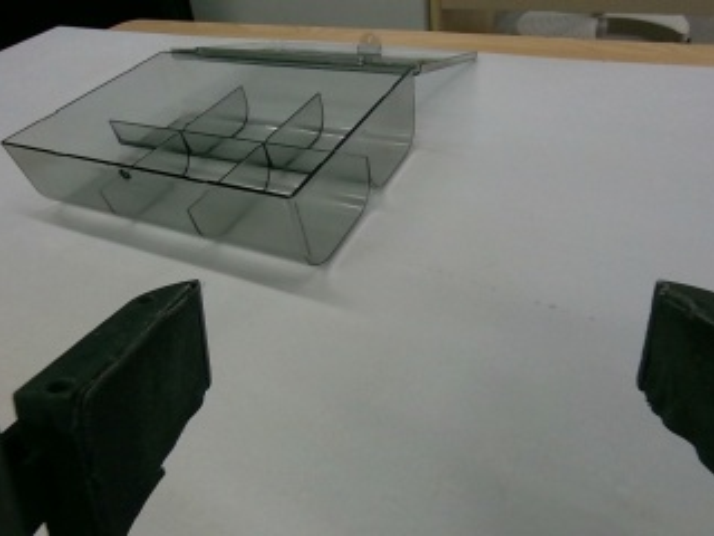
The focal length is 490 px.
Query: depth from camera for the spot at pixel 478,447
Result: 149 mm.
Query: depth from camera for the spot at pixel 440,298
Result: 195 mm.
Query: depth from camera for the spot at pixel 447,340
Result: 180 mm.
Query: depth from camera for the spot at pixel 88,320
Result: 215 mm.
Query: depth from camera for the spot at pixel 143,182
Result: 220 mm.
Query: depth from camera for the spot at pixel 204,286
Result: 221 mm.
